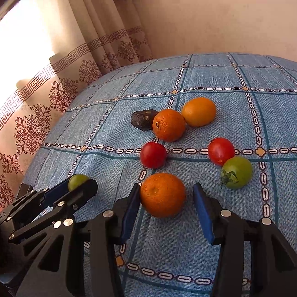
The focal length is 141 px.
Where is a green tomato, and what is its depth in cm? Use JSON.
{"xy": [236, 172], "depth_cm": 10.0}
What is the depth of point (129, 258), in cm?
9.7
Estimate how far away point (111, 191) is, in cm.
14.6
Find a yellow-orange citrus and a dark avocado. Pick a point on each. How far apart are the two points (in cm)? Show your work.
Yellow-orange citrus: pixel (198, 111), depth ≈ 15.3 cm
Dark avocado: pixel (144, 119), depth ≈ 17.0 cm
Gap across the image ≈ 6.5 cm
Depth gap = 17.0 - 15.3 = 1.7 cm
Straight-line distance = √(gap across the image² + depth gap²) = √(6.5² + 1.7²) = 6.7 cm
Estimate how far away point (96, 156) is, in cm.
17.7
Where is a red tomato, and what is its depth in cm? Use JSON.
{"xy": [221, 150], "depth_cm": 12.1}
